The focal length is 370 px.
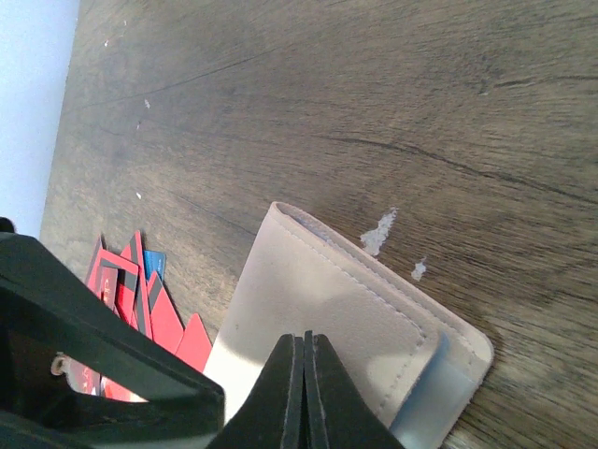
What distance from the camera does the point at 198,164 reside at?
20.1 centimetres

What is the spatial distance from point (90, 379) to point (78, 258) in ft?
0.467

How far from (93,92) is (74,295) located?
40.3 cm

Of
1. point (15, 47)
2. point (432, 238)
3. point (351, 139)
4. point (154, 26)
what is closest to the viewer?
point (432, 238)

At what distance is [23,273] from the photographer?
9.5cm

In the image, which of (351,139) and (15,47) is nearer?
(351,139)

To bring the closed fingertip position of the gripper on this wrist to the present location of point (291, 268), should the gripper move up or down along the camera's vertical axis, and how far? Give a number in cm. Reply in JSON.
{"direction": "up", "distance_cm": 2.1}

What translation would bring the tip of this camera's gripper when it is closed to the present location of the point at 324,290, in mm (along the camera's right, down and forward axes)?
(6, -17, 4)

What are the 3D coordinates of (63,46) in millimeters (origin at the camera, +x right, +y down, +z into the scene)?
(-383, -291, 590)

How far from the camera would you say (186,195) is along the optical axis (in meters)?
0.208

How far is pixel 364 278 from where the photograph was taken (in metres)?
0.093

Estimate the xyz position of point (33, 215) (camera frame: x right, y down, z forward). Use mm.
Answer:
(-445, -15, 607)

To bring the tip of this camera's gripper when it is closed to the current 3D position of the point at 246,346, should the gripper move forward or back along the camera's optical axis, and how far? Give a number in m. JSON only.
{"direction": "forward", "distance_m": 0.026}

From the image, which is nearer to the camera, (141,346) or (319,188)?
(141,346)

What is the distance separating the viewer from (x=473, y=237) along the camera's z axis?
0.089 m

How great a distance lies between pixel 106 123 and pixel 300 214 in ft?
1.030

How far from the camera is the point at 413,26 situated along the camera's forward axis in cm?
10.9

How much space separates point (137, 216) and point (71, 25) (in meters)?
0.526

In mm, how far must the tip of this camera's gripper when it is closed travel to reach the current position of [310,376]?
24

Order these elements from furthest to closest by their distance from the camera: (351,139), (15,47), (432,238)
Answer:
(15,47), (351,139), (432,238)

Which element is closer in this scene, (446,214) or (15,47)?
(446,214)

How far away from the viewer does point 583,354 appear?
2.81 inches

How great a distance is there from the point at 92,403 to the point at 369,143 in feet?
0.385

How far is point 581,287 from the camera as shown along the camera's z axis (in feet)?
0.238

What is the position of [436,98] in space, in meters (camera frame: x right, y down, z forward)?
(0.039, -0.035, 0.101)

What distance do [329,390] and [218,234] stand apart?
124 millimetres

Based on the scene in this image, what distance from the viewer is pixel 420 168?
0.102 m
